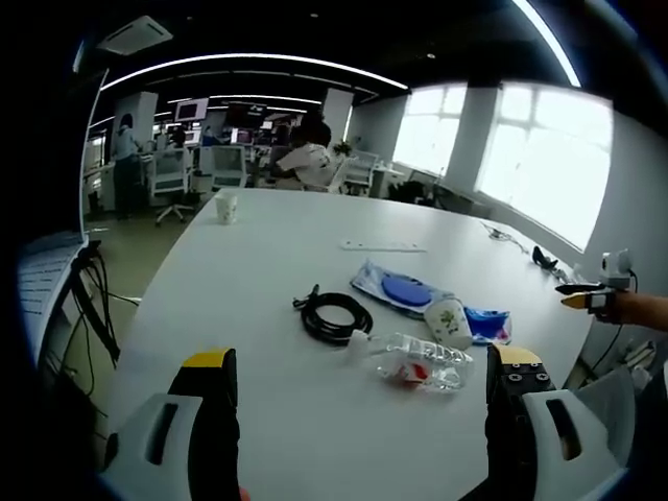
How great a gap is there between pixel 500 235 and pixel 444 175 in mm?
2270

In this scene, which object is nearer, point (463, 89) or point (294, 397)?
point (294, 397)

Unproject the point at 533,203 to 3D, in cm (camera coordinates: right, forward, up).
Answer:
(205.2, 185.7, 61.7)

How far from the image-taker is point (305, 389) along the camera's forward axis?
0.750 feet

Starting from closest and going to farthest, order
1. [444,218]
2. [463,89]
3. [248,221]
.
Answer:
[248,221], [444,218], [463,89]

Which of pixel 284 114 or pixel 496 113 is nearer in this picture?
pixel 496 113

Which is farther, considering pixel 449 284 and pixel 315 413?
pixel 449 284

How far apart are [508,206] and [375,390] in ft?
9.15

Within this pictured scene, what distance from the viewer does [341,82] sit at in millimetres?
3983

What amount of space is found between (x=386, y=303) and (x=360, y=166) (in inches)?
125.12

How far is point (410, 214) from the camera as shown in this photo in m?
1.06

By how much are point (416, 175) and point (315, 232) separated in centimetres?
281.6

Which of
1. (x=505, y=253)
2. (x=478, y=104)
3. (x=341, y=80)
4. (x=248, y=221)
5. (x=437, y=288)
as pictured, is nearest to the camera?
(x=437, y=288)

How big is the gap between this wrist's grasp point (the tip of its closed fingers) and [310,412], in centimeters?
15.6

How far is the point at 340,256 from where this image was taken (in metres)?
0.54

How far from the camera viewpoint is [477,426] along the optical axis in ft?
0.65

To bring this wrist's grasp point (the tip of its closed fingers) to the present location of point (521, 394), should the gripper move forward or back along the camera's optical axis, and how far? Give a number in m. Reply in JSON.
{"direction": "back", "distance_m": 0.070}

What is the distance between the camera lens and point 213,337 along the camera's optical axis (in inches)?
9.94

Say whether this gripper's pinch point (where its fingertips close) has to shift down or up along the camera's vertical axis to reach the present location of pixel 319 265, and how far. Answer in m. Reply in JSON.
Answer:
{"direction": "up", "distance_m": 0.031}

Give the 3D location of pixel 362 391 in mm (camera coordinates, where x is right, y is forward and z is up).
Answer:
(10, 242, -171)

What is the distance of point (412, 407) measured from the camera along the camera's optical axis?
0.749 ft

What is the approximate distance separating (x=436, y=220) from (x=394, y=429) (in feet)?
3.42

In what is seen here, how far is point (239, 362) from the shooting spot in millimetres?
234

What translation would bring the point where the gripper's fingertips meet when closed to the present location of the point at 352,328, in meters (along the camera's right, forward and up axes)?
(-0.001, 0.203, -0.059)

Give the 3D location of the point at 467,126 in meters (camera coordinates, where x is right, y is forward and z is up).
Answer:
(1.683, 2.579, 1.950)

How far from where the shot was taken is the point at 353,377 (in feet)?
0.85

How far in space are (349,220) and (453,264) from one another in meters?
0.39
